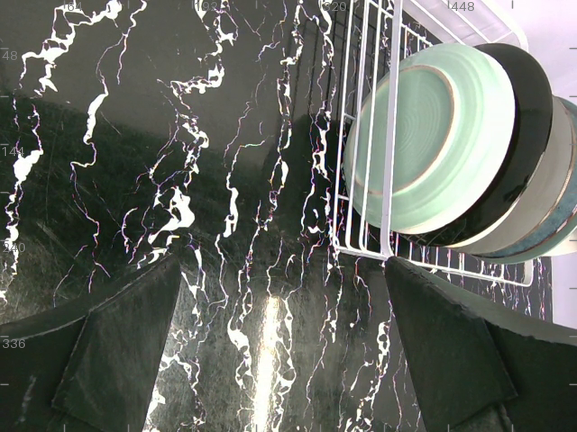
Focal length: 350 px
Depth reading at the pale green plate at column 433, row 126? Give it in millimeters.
322
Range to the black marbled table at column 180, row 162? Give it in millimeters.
340
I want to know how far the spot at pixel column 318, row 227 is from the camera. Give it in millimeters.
429
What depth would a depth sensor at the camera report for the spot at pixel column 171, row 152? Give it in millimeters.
336
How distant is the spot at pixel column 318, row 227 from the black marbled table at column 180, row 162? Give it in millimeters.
179
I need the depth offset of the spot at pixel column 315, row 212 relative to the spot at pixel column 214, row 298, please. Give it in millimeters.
82
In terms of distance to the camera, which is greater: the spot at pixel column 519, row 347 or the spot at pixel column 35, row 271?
spot at pixel column 35, row 271
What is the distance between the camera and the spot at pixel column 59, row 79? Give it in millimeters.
288
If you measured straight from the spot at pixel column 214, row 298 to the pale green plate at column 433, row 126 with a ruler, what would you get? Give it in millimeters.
265
